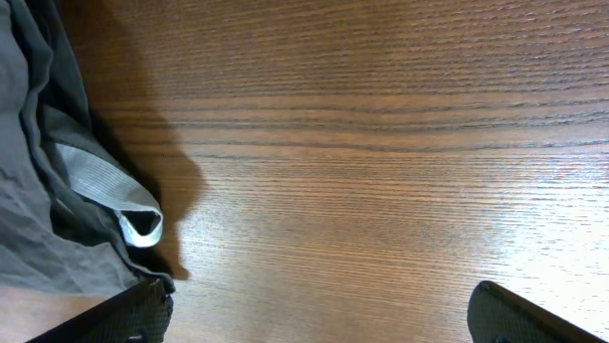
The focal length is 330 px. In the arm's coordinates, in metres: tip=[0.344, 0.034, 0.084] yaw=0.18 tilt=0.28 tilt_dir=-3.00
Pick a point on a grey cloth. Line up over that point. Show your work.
Grey cloth: at (63, 251)
Where the gripper would land: (367, 173)
Error right in the picture ≈ -0.217 m
Error up in the picture ≈ -0.078 m
Picture right, in the arm's axes = (cos(yaw), sin(yaw)) = (cos(0.18), sin(0.18)) = (0.984, 0.179)
Picture up, in the arm's axes = (-sin(yaw), cos(yaw)) = (-0.179, 0.984)
Move = error right × picture right + error up × picture up = -0.217 × (0.984, 0.179) + (-0.078) × (-0.179, 0.984) = (-0.200, -0.116) m
Target = tip + move = (0.344, 0.034) + (-0.200, -0.116) = (0.144, -0.082) m
Length of the move = √((-0.200)² + (-0.116)²) = 0.231 m
Lined up already (within 0.02 m)? 0.231 ≥ 0.02, so no
